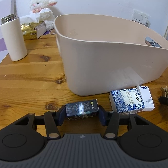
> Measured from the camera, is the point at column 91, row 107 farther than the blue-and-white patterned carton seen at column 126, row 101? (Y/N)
N
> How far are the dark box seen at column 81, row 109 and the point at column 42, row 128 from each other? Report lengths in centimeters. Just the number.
7.6
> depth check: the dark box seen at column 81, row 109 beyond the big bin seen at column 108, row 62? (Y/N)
Y
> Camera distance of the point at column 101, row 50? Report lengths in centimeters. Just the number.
9.7
